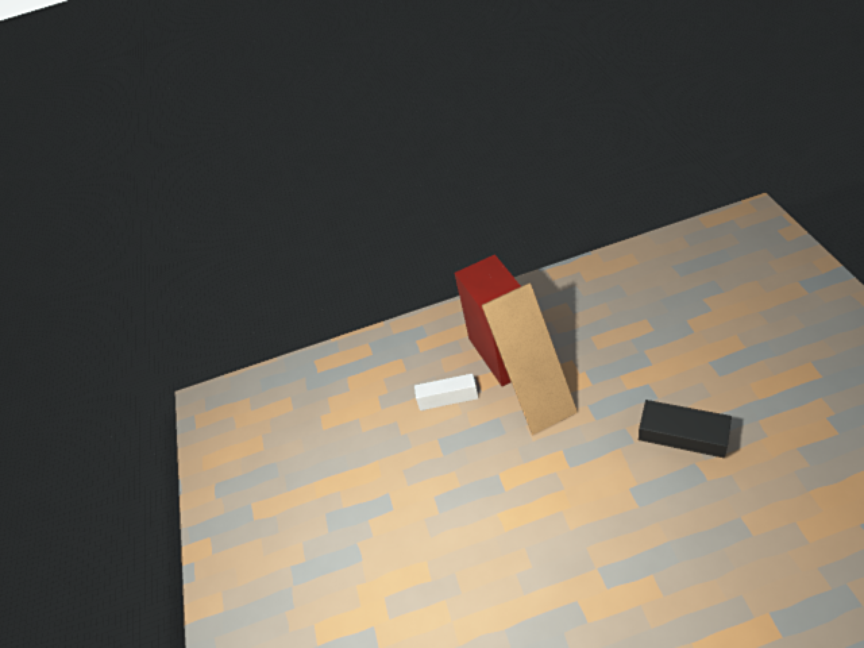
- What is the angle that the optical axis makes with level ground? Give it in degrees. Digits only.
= 47
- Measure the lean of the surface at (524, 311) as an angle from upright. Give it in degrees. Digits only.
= 32
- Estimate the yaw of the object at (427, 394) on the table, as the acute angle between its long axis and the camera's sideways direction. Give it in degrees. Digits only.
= 7
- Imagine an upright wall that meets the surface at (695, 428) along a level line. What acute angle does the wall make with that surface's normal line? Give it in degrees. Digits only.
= 0
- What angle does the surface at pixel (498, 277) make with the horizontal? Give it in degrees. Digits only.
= 0
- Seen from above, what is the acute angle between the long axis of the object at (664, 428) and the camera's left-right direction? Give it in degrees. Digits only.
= 21
